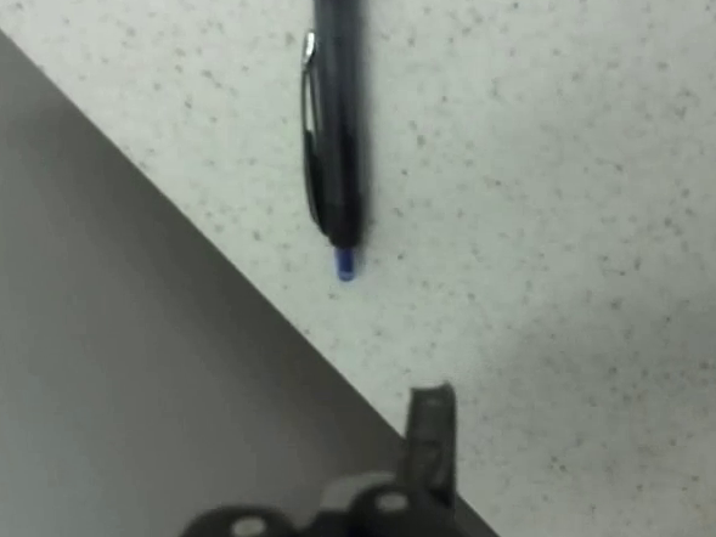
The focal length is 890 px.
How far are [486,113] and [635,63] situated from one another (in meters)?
0.035

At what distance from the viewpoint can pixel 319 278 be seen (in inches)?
9.41

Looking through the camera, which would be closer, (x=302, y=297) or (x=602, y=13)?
(x=602, y=13)

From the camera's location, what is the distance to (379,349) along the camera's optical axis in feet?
0.795

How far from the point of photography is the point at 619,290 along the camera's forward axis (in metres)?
0.217

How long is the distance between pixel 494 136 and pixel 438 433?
0.301ft

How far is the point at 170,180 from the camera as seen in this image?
239 mm

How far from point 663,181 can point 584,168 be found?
19 mm

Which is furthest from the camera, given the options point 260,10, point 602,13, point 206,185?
point 206,185

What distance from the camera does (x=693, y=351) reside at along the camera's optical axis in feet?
0.713

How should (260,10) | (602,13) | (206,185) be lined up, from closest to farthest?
(602,13), (260,10), (206,185)

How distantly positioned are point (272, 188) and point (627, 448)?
0.383 ft

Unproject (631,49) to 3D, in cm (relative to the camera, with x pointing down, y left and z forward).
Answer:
(-4.8, -6.0, 19.4)

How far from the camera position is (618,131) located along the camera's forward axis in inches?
7.96

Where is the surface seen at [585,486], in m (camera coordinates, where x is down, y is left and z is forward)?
(0.061, -0.064, 0.241)

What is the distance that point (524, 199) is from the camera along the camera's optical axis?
21.4cm

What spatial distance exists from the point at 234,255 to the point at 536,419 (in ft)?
0.304

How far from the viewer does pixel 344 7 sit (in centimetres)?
20.7

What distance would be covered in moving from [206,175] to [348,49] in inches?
2.04

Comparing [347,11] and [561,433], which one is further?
[561,433]

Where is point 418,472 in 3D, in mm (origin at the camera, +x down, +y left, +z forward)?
(30, -9, 129)

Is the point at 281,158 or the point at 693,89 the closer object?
the point at 693,89

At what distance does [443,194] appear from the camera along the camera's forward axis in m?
0.220
